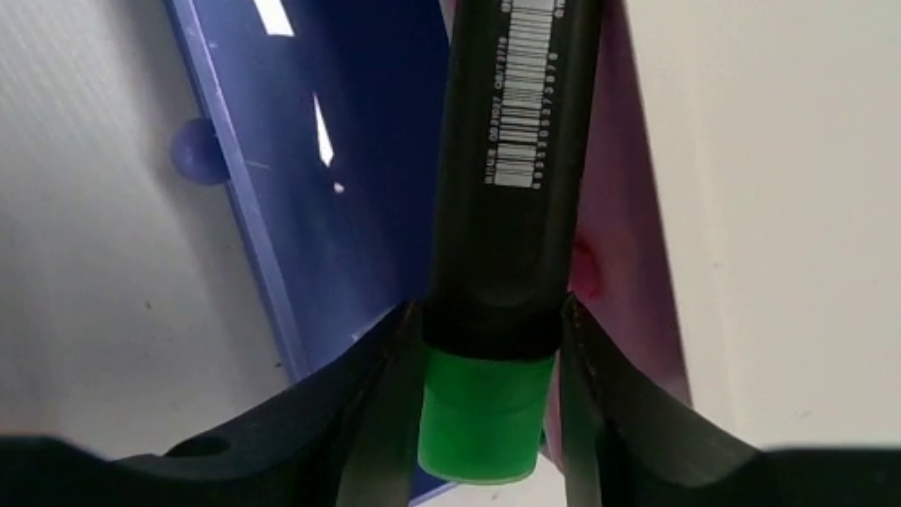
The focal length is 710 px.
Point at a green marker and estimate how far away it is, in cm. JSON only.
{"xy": [527, 22], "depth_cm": 12.0}
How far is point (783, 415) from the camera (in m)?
0.147
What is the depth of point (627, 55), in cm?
11.8
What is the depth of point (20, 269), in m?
0.215
